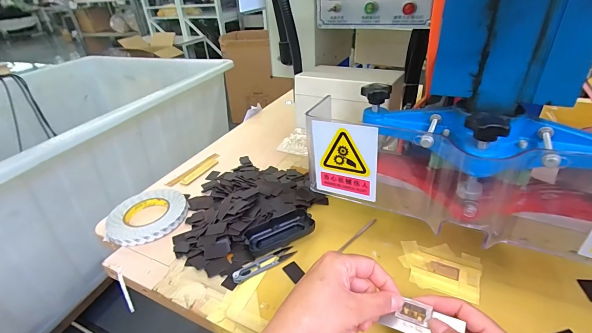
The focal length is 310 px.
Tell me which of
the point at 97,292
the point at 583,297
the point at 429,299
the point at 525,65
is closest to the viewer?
the point at 525,65

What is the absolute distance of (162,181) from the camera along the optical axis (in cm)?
70.8

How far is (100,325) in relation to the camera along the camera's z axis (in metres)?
1.259

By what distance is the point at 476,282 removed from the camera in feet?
1.376

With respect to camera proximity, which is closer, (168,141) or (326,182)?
(326,182)

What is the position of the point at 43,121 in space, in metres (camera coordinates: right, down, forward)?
(-1.574, -0.283, 1.922)

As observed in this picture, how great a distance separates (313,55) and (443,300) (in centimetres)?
46.7

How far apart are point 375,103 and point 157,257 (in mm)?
419

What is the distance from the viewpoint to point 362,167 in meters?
0.363

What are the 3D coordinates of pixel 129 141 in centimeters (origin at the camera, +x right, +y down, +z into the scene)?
(-67.2, -10.0, 124.1)

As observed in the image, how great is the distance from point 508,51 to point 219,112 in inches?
63.90

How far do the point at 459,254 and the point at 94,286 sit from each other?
1.262m

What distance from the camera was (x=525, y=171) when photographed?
0.292 metres

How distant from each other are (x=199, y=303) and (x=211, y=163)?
38.4 centimetres

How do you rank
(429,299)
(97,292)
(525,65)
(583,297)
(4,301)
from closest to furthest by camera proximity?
(525,65) → (429,299) → (583,297) → (4,301) → (97,292)

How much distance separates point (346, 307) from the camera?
295mm

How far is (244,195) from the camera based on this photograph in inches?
22.04

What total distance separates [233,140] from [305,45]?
367 millimetres

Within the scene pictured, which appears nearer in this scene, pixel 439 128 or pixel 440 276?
pixel 439 128

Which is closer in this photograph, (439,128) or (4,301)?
(439,128)

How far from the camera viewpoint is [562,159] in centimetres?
26.1

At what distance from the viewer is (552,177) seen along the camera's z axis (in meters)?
0.371

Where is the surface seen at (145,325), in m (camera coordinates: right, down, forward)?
(-0.561, 0.594, 1.151)
